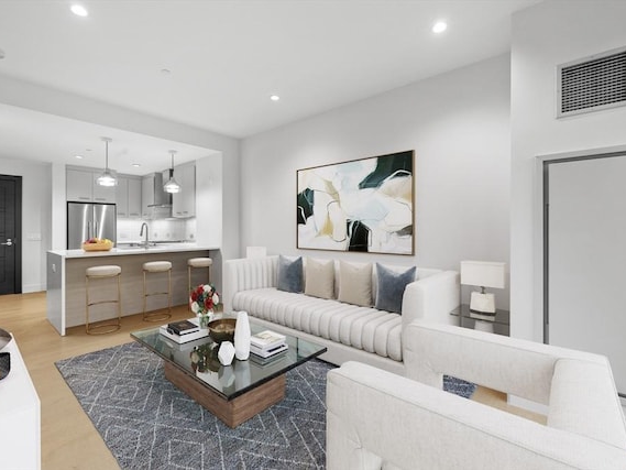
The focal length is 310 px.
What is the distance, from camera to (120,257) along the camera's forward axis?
432 cm

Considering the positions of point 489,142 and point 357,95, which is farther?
point 357,95

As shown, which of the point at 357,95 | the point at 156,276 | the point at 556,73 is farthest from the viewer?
the point at 156,276

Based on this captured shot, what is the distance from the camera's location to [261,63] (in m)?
2.85

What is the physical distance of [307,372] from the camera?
2.64 metres

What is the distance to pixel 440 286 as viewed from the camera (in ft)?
8.07

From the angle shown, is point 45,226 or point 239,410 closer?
point 239,410

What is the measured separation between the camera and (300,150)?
4293 mm

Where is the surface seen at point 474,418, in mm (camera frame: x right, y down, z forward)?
(401, 457, 775)

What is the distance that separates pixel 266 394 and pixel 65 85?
3.67 meters

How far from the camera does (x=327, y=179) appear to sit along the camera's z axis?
395cm

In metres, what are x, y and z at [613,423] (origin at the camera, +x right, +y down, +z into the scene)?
(0.74, 0.47, 0.78)

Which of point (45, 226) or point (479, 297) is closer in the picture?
point (479, 297)

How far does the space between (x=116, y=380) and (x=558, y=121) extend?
3815 mm

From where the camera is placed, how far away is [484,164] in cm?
282

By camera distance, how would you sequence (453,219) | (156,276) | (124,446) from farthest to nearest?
1. (156,276)
2. (453,219)
3. (124,446)

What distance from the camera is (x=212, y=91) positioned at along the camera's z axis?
341cm

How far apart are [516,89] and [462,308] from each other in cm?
176

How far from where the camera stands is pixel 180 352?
85.9 inches

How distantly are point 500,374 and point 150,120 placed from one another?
4562 millimetres

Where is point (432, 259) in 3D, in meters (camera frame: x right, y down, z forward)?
(1.20, 0.24, 3.12)

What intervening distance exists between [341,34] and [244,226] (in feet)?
11.0

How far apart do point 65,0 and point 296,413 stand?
315 cm
